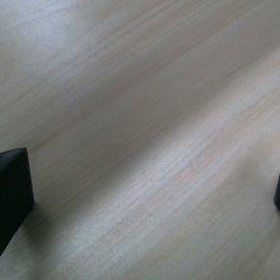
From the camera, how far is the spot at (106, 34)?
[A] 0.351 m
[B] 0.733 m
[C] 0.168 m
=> C
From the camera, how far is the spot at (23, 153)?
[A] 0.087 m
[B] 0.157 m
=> A
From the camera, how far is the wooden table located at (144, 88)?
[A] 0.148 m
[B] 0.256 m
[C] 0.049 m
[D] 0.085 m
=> A
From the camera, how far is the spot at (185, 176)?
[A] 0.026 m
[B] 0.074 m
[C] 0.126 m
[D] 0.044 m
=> C
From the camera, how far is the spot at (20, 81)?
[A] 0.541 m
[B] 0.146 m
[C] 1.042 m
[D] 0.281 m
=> B
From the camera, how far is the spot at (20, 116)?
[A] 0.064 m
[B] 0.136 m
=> B
